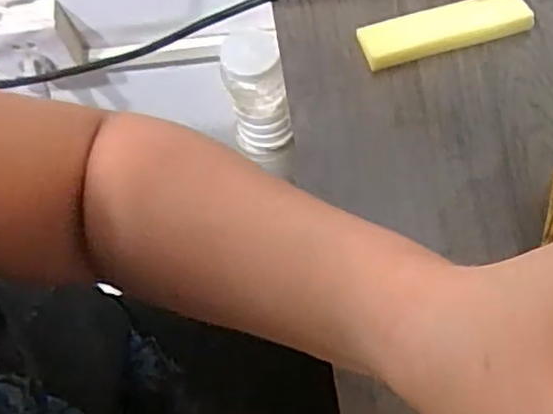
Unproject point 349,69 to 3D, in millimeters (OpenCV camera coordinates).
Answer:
(52, -95, 458)

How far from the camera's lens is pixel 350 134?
0.440m

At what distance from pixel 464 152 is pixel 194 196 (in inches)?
8.43

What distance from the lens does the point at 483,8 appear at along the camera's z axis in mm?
451

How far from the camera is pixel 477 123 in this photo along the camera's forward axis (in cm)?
43.0

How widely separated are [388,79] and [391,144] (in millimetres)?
52

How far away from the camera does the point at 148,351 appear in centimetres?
49.5

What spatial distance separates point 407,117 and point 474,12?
0.093 m

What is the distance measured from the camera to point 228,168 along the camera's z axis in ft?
0.944

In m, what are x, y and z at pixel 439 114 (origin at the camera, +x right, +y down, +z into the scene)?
(0.109, -0.062, 0.433)

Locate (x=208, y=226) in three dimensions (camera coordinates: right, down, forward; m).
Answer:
(-0.023, 0.007, 0.260)

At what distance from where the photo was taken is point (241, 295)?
0.838ft

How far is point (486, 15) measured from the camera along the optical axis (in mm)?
448

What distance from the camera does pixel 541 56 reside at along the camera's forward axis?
448 mm

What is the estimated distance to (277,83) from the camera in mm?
806
